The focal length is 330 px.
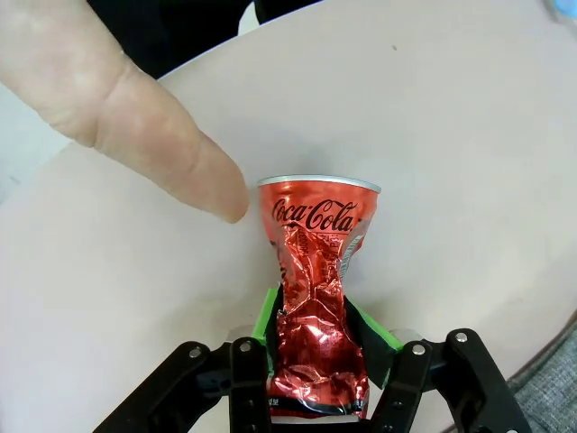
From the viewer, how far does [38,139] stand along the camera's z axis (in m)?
0.98

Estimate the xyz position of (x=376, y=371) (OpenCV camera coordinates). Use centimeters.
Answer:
(3.3, 5.8, 11.6)

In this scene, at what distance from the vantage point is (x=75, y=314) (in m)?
0.16

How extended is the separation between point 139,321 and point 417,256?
157mm

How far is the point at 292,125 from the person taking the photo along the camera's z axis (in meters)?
0.16

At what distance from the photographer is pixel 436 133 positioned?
0.17 m

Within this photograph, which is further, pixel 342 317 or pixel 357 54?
pixel 357 54

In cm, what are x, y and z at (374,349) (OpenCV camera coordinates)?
(3.2, 4.9, 11.7)

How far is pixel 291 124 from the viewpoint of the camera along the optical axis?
0.16 m

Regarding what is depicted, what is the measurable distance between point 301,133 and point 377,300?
0.317ft

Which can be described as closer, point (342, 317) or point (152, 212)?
point (342, 317)

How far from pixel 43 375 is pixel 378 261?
0.23 m

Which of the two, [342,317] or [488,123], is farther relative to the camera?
[488,123]

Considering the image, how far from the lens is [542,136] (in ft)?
0.56

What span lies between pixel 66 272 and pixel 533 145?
30.4 cm

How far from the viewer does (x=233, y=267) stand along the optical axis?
16.4 cm

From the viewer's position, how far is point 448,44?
0.17 m

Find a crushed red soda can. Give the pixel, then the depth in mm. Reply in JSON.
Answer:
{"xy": [315, 271], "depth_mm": 129}
